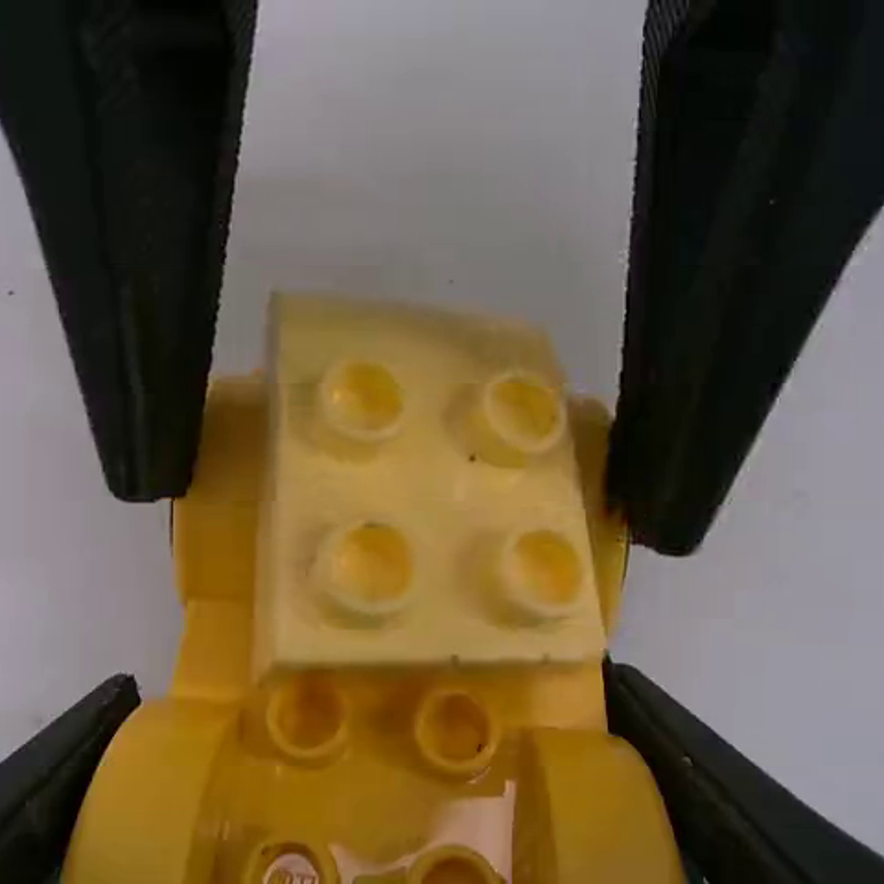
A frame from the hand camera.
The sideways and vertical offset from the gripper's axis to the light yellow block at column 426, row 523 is 0.006 metres right and 0.034 metres up.
